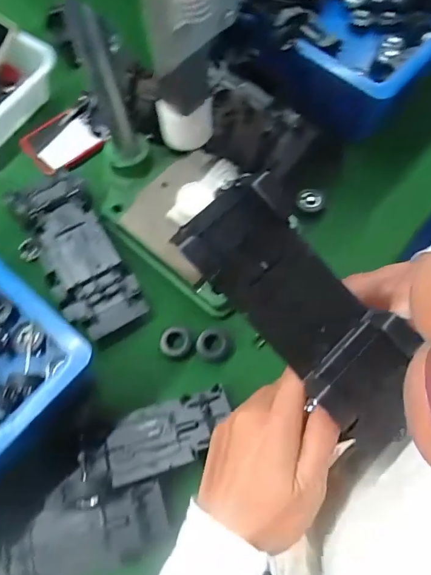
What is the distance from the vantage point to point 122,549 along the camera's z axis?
0.404 meters

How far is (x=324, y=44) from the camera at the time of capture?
0.593 m

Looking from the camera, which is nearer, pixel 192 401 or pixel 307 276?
pixel 307 276

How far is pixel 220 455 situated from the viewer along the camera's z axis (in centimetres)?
28.3

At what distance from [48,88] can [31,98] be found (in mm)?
31

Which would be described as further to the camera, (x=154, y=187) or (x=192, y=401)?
(x=154, y=187)

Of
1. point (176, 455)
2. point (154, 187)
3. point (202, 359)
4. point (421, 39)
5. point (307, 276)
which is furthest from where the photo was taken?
point (421, 39)

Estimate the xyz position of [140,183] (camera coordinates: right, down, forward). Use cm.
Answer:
(-9.5, -13.1, 55.3)

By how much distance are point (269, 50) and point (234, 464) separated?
1.483ft

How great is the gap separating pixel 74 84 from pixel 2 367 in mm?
410

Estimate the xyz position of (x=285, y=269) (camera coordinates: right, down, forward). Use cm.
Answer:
(4.5, -1.1, 28.1)

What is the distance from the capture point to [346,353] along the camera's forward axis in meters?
0.293

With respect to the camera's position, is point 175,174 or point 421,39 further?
point 421,39

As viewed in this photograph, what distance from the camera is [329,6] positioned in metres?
0.678

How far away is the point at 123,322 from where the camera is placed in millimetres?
499

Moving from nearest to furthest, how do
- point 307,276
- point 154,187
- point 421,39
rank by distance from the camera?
point 307,276, point 154,187, point 421,39

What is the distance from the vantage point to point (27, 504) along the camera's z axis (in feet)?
1.585

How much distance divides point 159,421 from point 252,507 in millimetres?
200

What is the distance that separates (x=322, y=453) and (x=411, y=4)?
28.77 inches

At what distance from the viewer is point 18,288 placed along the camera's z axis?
41.8 centimetres

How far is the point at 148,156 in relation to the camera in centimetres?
53.7

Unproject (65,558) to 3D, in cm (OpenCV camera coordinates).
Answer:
(-14.2, 25.5, 41.2)

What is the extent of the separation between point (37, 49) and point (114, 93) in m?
0.238
